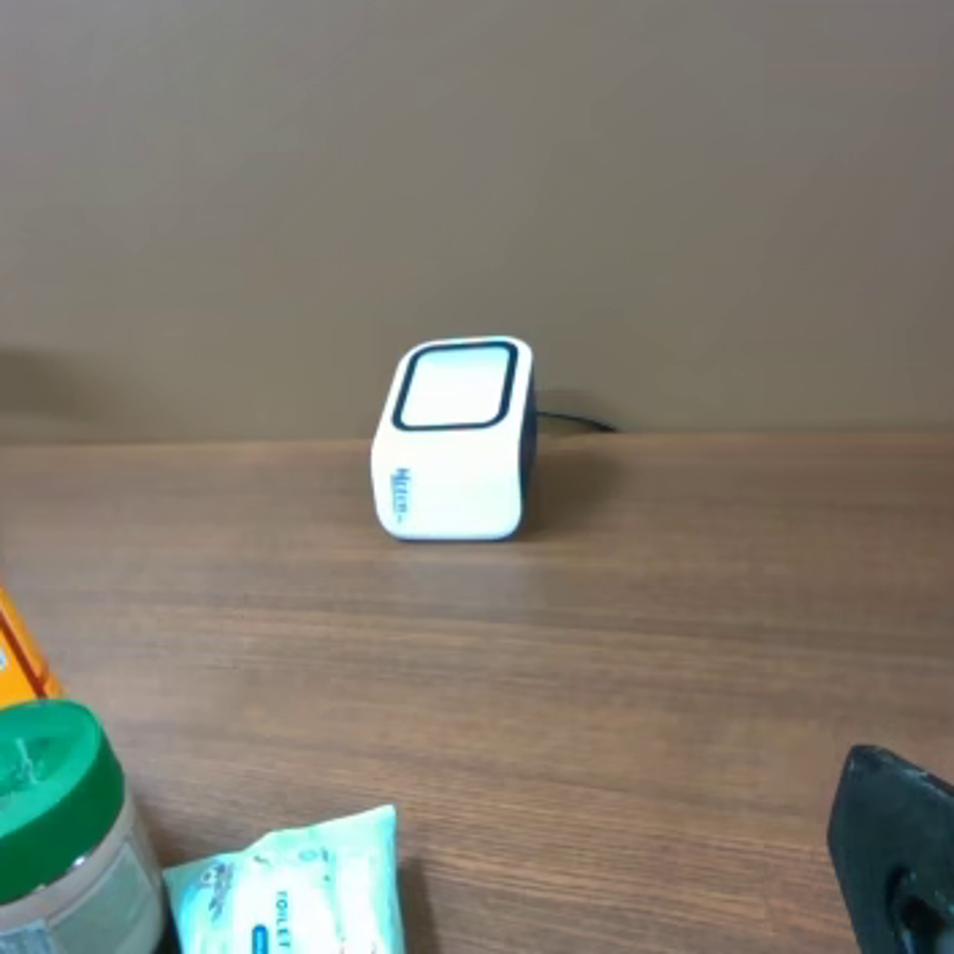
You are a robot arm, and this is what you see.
Operator: What's the horizontal offset of the glossy green plastic packet at column 299, row 895 from the tool tip in this view in metres?
Robot: 0.035 m left
Operator: Tell me the along-axis distance from the gripper's tips to the glossy green plastic packet at column 299, row 895. (Unit: metres)
Robot: 0.118 m
Operator: Identify whether the end effector should move up or down in the wrist image to point at the glossy green plastic packet at column 299, row 895.
Robot: Down
